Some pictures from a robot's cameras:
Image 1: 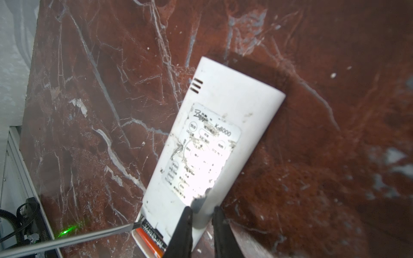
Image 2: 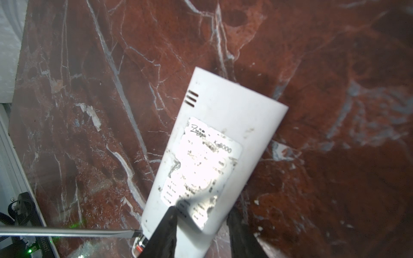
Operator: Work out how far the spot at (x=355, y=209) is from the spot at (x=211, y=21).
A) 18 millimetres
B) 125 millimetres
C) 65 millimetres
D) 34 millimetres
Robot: B
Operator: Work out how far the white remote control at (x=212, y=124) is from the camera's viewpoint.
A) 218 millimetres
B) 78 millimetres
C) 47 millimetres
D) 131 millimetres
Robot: B
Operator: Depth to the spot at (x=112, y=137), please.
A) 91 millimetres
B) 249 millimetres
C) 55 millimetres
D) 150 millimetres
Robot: D
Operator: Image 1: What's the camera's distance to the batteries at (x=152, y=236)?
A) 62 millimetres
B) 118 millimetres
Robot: B
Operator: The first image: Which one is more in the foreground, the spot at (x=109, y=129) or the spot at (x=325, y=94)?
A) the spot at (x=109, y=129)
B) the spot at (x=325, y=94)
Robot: B
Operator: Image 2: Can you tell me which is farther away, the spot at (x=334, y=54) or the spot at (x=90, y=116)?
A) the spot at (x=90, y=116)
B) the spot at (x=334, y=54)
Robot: A
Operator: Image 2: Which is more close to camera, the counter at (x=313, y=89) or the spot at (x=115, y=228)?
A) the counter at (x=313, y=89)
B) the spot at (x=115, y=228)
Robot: A
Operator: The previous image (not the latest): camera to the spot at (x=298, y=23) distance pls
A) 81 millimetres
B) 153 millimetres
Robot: A
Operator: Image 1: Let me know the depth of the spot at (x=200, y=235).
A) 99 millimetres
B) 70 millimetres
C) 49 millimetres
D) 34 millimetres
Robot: A
